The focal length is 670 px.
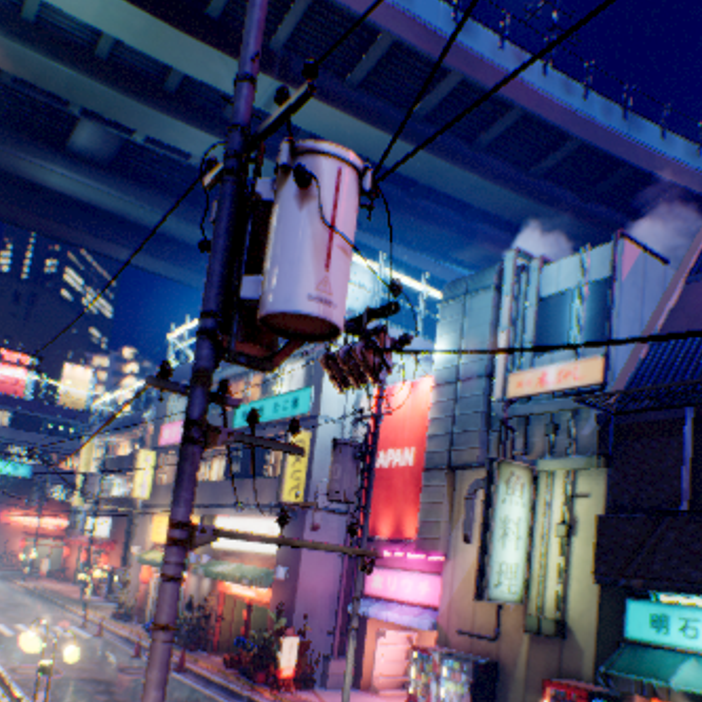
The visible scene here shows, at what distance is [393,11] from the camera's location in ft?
96.0

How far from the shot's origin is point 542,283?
18.5m

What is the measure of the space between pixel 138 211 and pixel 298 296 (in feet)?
136

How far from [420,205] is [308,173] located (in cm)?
3434

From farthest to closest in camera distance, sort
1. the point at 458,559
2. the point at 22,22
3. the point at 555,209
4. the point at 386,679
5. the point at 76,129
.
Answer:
the point at 76,129
the point at 555,209
the point at 22,22
the point at 386,679
the point at 458,559

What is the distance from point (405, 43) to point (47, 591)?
36.7 m

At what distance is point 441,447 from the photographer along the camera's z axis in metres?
19.1

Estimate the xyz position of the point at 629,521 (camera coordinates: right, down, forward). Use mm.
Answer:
(4758, 2949, 11189)

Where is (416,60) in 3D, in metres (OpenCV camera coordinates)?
(2.72, -11.65, 30.64)

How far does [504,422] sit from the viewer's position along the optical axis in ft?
56.8

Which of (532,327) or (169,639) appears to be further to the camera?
(532,327)

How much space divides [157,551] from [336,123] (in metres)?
21.1

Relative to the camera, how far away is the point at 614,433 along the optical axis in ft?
39.8

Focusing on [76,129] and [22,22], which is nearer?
[22,22]

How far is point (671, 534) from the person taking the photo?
10.5 meters

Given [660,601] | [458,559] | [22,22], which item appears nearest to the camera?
[660,601]

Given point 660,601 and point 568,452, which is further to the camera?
point 568,452

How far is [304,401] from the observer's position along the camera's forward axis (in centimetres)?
2323

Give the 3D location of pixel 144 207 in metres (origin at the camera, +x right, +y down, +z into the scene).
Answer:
(-12.79, -8.45, 44.09)

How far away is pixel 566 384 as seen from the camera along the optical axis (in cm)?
1646

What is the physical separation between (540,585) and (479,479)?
345 centimetres

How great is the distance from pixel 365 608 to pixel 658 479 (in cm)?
1183

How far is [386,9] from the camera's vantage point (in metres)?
29.1
